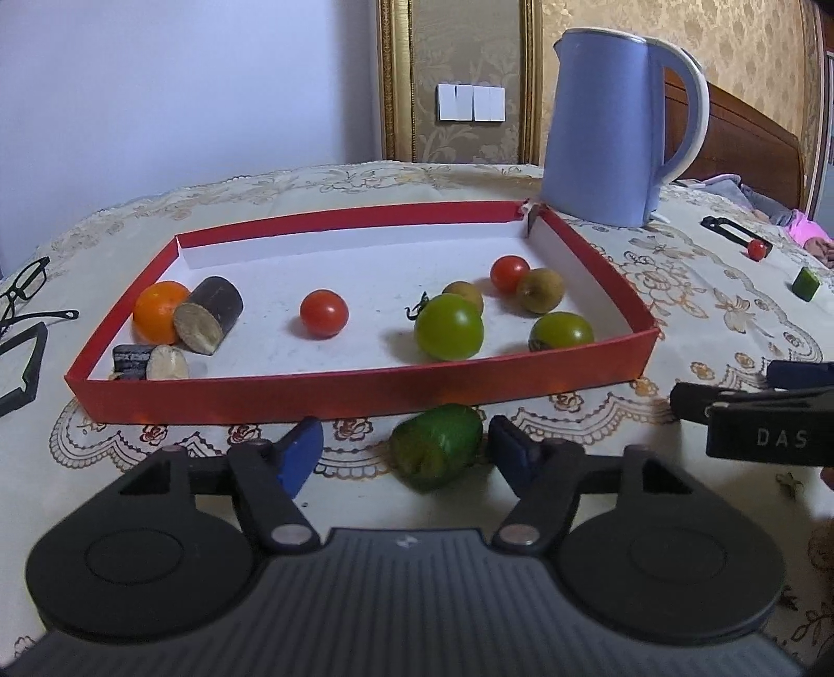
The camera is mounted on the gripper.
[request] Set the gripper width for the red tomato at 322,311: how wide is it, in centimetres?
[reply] ~2.7 centimetres
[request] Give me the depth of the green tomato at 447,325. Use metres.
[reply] ~0.186 metres
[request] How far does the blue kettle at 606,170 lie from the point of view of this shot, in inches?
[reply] ~13.9 inches
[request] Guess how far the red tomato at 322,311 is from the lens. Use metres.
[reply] ~0.208 metres
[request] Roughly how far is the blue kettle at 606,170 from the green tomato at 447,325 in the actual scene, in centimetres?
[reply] ~30.7 centimetres
